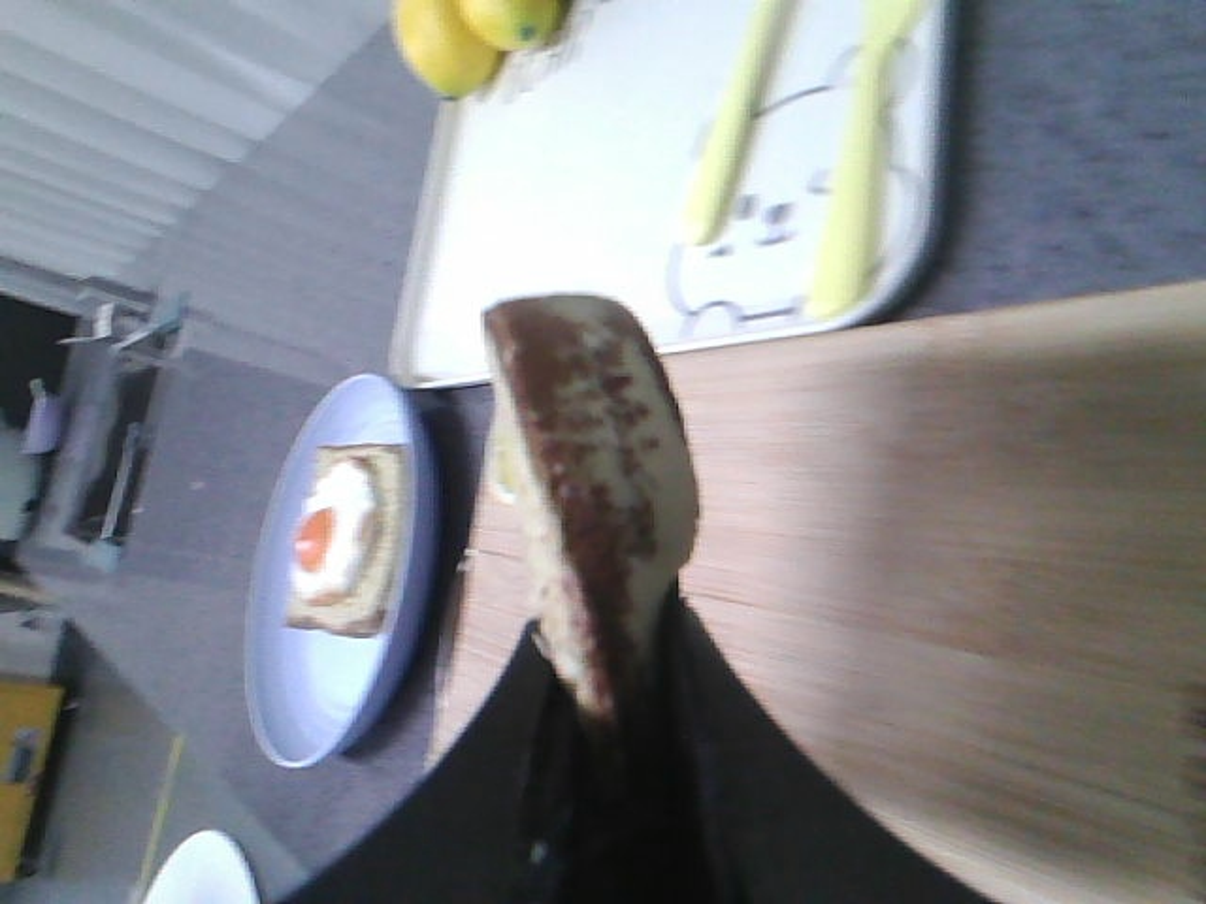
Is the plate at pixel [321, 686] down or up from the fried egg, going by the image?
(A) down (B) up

(A)

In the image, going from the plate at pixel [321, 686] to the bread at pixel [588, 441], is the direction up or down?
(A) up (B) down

(A)

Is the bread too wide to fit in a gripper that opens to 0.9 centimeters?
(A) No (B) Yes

(B)

